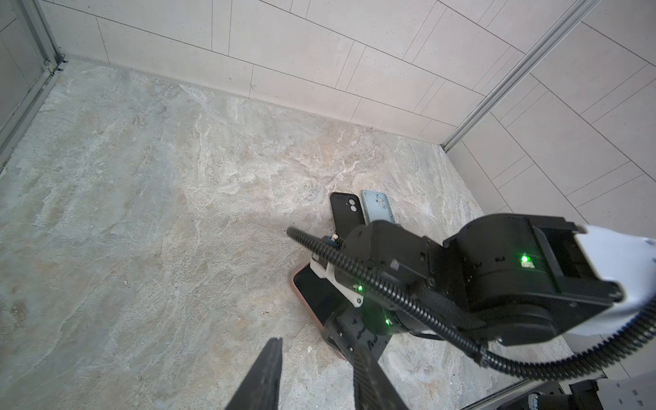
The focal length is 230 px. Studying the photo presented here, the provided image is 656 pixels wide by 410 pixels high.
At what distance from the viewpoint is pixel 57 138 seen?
0.375m

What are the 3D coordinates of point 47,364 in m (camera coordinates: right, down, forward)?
(-0.291, 0.147, 0.247)

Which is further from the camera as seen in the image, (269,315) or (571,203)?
(571,203)

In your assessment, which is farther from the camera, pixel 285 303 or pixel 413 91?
pixel 413 91

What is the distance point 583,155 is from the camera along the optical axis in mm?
609

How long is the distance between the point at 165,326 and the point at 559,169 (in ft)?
3.250

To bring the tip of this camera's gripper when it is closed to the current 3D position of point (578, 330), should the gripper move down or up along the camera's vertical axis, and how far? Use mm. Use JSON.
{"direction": "down", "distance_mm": 29}

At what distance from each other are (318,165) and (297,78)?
0.827 feet

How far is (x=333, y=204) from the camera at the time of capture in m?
0.521

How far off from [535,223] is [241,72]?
65.4 centimetres

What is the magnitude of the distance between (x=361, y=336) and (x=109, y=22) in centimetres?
72.0

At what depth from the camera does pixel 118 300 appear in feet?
0.976

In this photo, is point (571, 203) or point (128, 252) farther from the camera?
point (571, 203)

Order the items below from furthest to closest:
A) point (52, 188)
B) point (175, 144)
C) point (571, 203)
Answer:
1. point (571, 203)
2. point (175, 144)
3. point (52, 188)

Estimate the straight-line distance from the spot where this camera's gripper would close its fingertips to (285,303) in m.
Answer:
0.294

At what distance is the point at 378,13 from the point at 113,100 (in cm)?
60.3

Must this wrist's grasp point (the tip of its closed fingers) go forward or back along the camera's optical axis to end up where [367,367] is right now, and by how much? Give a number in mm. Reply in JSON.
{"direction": "back", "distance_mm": 19}

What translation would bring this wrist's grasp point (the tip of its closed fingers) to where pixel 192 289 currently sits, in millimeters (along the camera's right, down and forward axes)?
(-180, 46, 240)

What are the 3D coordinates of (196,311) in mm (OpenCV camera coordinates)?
(-169, 122, 323)

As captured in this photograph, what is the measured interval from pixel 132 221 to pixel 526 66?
108.4cm

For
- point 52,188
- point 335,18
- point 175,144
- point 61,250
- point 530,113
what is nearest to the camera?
point 61,250

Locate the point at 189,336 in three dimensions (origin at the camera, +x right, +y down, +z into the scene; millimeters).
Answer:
(-169, 146, 305)

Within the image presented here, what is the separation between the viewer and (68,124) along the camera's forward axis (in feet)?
1.297

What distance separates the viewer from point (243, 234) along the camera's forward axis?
40.8 cm

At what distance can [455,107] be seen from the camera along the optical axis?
80.6 cm

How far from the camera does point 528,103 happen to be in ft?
2.346

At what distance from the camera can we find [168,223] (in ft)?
1.212
